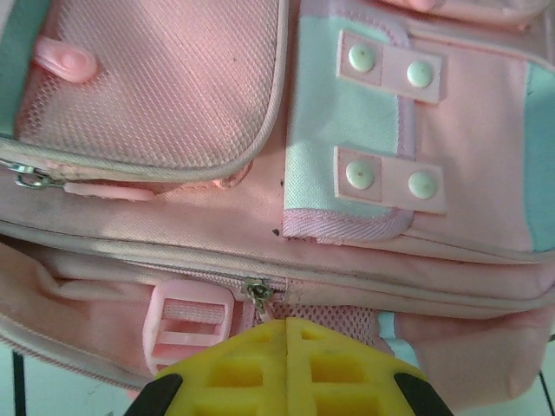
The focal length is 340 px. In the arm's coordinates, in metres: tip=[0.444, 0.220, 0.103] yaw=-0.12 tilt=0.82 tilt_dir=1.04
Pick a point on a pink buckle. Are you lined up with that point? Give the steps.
Pink buckle: at (189, 314)
Spot straight below the gripper: (235, 328)
Error right in the picture ≈ -0.019 m
Error up in the picture ≈ 0.007 m
Picture right, in the arm's axes = (cos(yaw), sin(yaw)) = (cos(-0.12), sin(-0.12)) = (0.993, -0.120)
Picture up, in the arm's axes = (-sin(yaw), cos(yaw)) = (0.120, 0.993)
Move = error right * picture right + error up * picture up = -0.019 * (0.993, -0.120) + 0.007 * (0.120, 0.993) = (-0.018, 0.009) m
Target = tip + move = (0.444, 0.220) + (-0.018, 0.009) = (0.426, 0.229) m
Length of the move = sqrt((-0.018)^2 + 0.009^2) = 0.02012 m
Lined up (within 0.02 m)? 0.02012 >= 0.02, so no
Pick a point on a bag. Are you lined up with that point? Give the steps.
Bag: at (334, 164)
Spot straight below the gripper: (235, 328)
Error right in the picture ≈ 0.036 m
Error up in the picture ≈ 0.068 m
Picture right, in the arm's axes = (cos(yaw), sin(yaw)) = (cos(-0.12), sin(-0.12)) = (0.993, -0.120)
Picture up, in the arm's axes = (-sin(yaw), cos(yaw)) = (0.120, 0.993)
Move = error right * picture right + error up * picture up = 0.036 * (0.993, -0.120) + 0.068 * (0.120, 0.993) = (0.044, 0.063) m
Target = tip + move = (0.444, 0.220) + (0.044, 0.063) = (0.488, 0.283) m
Length of the move = sqrt(0.044^2 + 0.063^2) = 0.077 m
Lined up (within 0.02 m)? 0.077 >= 0.02, so no
